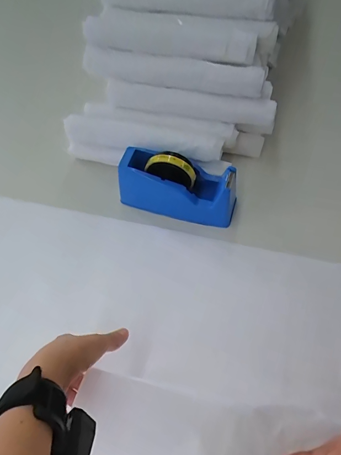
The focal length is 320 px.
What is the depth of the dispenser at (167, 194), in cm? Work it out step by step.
Opposite edges: (117, 176), (236, 199)
Actual span ≈ 19.8 cm
Span in pixels = sqrt((236 - 117)^2 + (199 - 176)^2) = 121 px
Distance = focal length * actual span / span in pixels = 320 * 19.8 / 121 = 52.4 cm
